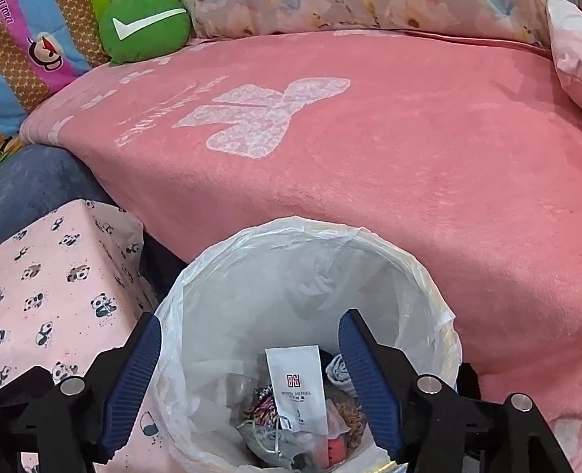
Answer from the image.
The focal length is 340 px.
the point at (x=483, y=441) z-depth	6.9 cm
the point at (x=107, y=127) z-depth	58.7 cm
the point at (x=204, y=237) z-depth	50.8 cm
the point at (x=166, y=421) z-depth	21.1 cm
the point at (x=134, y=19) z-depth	96.7 cm
